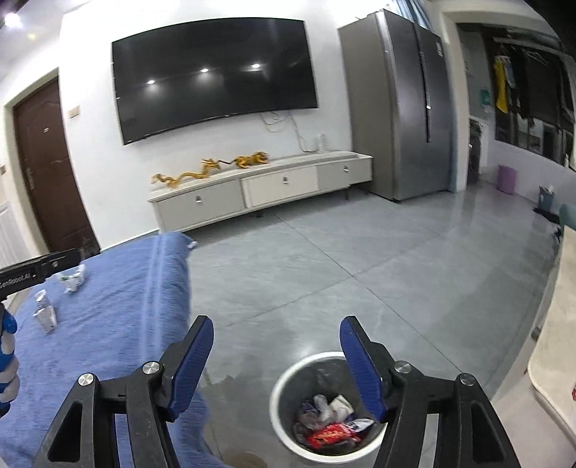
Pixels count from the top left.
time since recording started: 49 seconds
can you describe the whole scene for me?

it's a bright room with white walls and a glossy grey tiled floor, with a large dark screen mounted above a long low cabinet and a tall grey fridge beside it. a surface covered in blue cloth is on the left, and a round bin with some rubbish in it sits on the floor near the front. black gripper parts reach in from the bottom and left edges.

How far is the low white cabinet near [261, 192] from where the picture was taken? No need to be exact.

169 cm

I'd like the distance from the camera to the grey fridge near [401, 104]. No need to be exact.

153 cm

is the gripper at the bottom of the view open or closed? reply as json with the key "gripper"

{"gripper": "open"}

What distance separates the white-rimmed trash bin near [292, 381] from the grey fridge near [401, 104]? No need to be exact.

195 cm

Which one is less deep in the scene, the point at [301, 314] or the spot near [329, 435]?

the spot near [329, 435]

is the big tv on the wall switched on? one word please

no

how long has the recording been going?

49 seconds

